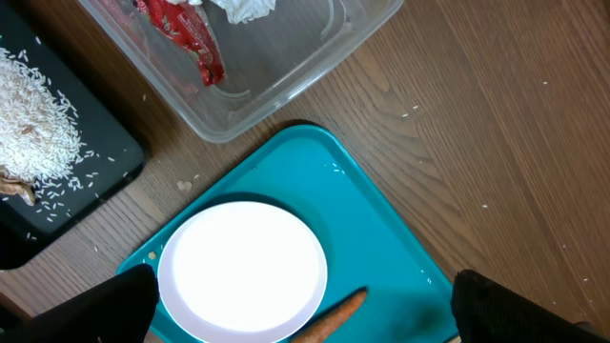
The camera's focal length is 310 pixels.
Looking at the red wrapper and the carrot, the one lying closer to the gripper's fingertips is the red wrapper.
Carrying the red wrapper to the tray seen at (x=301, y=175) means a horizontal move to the right in the frame.
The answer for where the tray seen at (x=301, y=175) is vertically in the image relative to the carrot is up.
